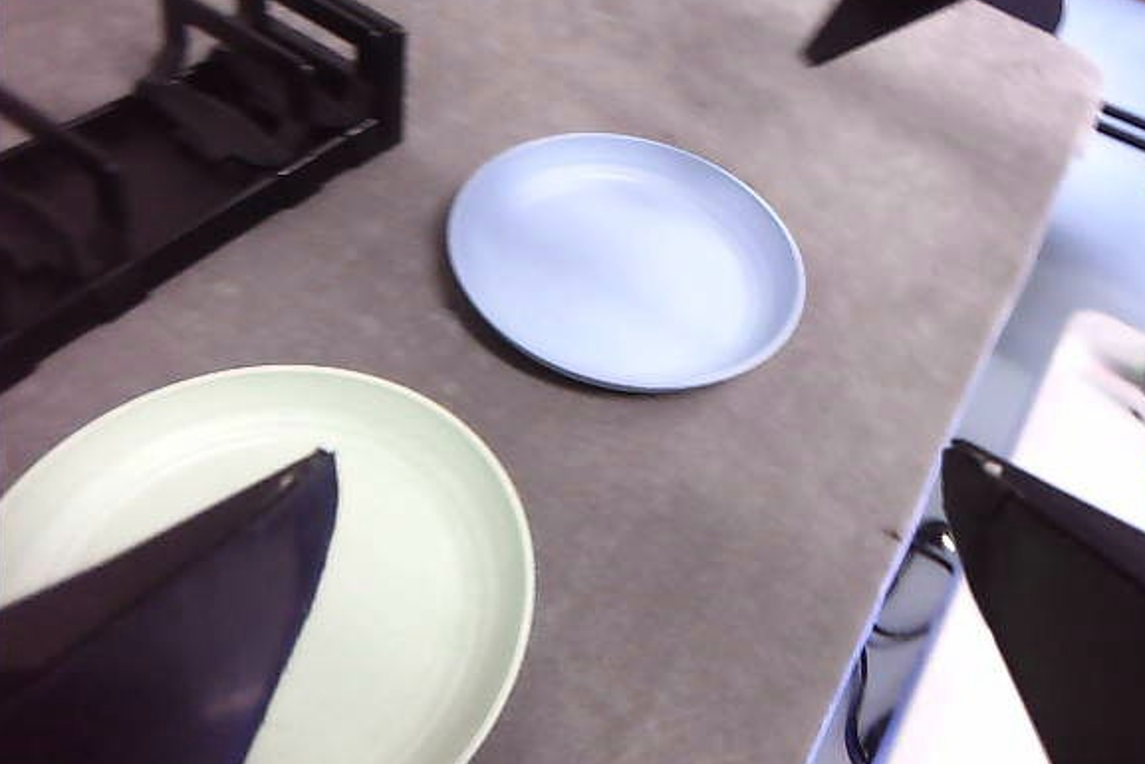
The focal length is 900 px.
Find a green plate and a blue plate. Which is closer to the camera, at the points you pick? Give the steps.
Green plate: pixel (409, 560), depth: about 37.0 cm
Blue plate: pixel (628, 258), depth: about 52.3 cm
Compare the depths: 37.0 < 52.3
Closer: green plate
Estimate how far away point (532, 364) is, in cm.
45.9
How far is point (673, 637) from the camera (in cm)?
9.8
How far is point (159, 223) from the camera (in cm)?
46.1
